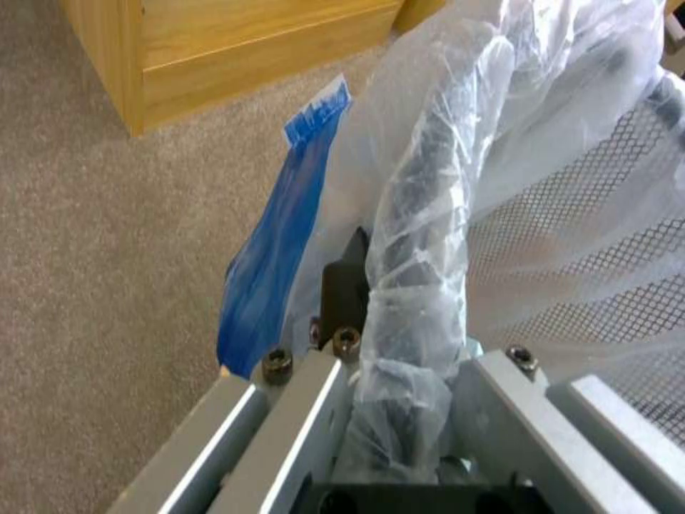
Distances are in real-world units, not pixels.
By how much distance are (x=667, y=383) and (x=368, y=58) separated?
67.2cm

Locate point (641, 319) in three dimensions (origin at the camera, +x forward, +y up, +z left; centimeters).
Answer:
(19.7, -2.7, -17.1)

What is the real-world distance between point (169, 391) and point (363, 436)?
373mm

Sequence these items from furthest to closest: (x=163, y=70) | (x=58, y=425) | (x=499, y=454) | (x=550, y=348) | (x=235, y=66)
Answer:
(x=235, y=66)
(x=163, y=70)
(x=58, y=425)
(x=550, y=348)
(x=499, y=454)

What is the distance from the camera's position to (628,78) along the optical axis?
143mm

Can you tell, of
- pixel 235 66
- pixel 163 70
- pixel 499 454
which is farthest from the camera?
pixel 235 66

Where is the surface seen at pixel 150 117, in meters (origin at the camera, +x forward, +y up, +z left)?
(0.470, 0.140, 0.257)

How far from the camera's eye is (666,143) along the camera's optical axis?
167 millimetres

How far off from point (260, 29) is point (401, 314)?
0.521m

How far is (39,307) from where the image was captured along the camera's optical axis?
371mm

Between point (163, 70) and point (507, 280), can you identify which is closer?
point (507, 280)

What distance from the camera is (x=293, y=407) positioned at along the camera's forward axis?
8.1 cm

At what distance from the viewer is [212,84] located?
503mm

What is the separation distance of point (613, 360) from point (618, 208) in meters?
0.068

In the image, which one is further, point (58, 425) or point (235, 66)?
point (235, 66)

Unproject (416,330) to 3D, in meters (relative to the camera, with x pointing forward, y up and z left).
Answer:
(0.098, -0.016, -0.021)

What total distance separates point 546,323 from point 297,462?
207 mm

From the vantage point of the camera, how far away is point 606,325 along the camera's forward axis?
0.207 m

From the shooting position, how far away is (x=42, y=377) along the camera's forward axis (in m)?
0.353

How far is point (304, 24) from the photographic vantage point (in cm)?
57.0

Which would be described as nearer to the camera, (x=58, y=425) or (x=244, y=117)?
(x=58, y=425)

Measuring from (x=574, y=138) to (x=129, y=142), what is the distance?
1.675 ft

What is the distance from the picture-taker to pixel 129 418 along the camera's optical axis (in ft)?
1.223
